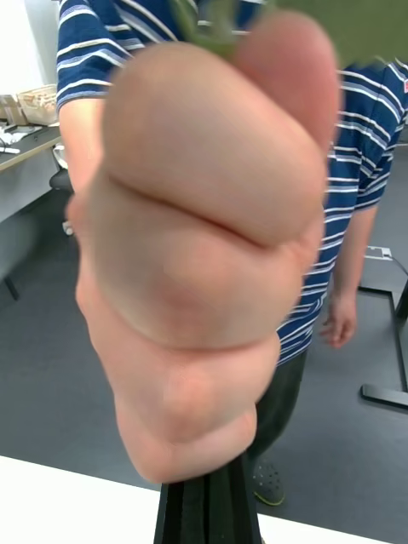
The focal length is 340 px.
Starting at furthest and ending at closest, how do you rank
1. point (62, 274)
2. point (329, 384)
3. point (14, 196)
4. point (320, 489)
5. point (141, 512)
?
point (14, 196), point (62, 274), point (329, 384), point (320, 489), point (141, 512)

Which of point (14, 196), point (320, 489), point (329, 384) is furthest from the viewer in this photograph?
point (14, 196)

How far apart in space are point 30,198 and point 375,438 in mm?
2961

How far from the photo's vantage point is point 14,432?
126.7 centimetres

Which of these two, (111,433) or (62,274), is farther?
(62,274)

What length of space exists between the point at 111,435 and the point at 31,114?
1930 millimetres

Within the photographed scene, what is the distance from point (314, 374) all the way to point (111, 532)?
1.181m

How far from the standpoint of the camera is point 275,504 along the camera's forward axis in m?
1.027

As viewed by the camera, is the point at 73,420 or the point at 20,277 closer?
the point at 73,420

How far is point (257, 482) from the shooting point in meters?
1.045

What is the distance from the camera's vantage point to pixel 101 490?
0.455m

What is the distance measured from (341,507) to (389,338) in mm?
805

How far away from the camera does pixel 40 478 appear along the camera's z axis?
1.548 feet

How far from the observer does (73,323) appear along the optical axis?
5.692 feet

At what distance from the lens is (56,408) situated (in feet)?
4.413

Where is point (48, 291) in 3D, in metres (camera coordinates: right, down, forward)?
(-0.913, 0.115, 1.953)

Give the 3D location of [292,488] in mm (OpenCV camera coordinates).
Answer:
(291, 713, 1091)

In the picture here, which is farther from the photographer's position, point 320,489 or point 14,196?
point 14,196

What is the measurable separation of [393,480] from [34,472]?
1137mm

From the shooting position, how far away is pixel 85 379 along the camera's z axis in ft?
4.770

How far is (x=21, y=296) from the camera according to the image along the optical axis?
192.5cm

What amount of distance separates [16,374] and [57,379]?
20.2 cm

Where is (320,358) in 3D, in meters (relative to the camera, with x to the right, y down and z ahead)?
(0.521, 0.388, 1.495)
